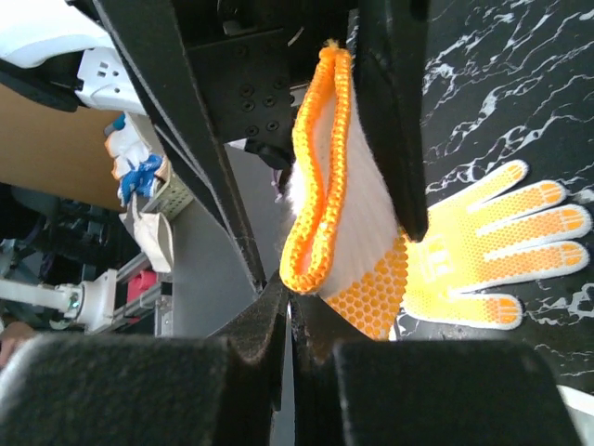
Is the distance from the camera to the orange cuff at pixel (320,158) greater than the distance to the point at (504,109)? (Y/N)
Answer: N.
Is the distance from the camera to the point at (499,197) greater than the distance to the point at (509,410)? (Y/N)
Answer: Y.
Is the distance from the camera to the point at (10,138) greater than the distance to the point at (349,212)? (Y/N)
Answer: Y.
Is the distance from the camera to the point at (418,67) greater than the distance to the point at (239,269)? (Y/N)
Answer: N.
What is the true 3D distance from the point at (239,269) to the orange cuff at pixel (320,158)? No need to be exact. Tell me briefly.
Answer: It's about 538 mm.
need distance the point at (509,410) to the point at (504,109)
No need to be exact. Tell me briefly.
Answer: Approximately 428 mm.
